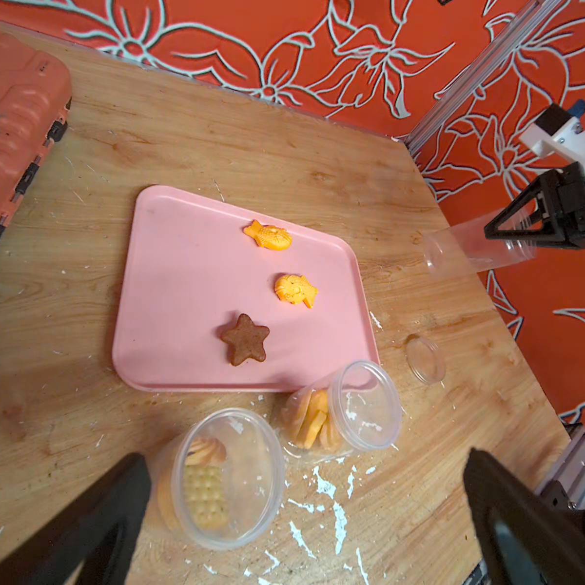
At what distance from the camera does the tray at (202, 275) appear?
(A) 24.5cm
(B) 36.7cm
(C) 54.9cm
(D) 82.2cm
(B)
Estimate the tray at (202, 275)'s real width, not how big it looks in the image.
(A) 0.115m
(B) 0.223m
(B)
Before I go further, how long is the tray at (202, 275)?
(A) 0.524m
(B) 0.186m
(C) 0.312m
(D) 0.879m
(C)
